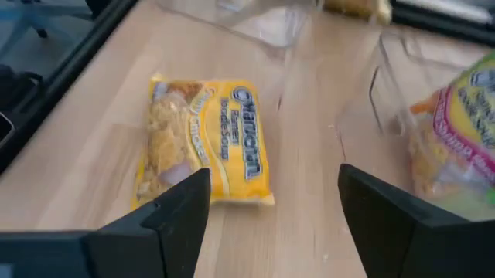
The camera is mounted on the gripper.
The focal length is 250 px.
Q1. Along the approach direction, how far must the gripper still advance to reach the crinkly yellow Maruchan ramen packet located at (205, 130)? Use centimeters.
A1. ~10.8 centimeters

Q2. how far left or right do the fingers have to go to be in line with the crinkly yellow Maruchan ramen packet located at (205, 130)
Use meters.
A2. 0.046 meters to the left

